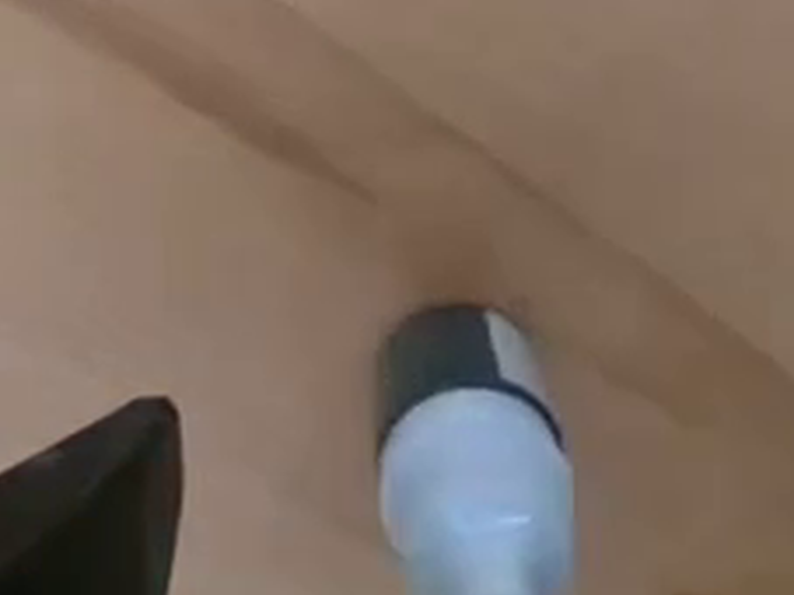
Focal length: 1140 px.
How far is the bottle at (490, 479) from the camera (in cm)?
10.9
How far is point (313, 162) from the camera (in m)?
0.127
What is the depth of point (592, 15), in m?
0.123
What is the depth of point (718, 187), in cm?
12.8
